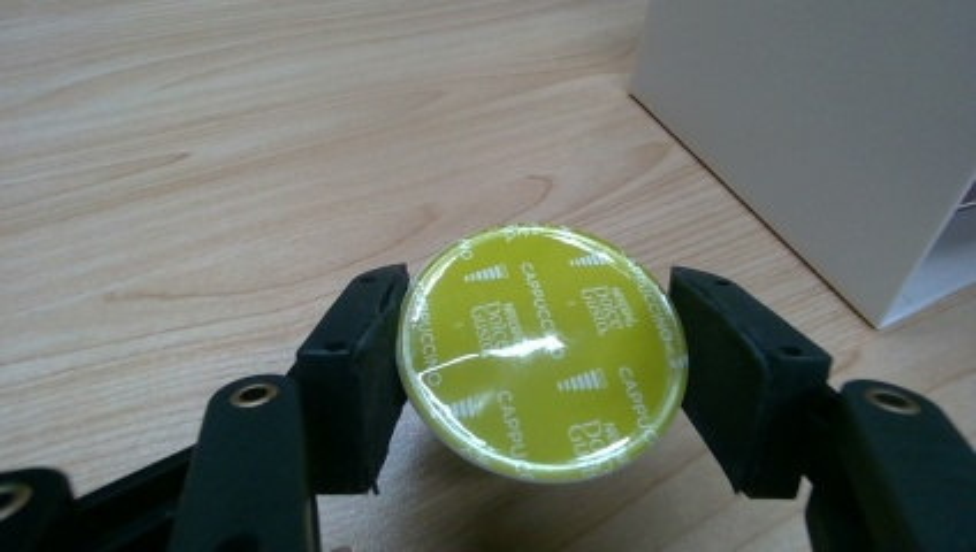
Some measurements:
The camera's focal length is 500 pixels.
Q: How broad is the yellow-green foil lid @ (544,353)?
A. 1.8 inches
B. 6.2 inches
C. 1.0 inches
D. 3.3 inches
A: A.
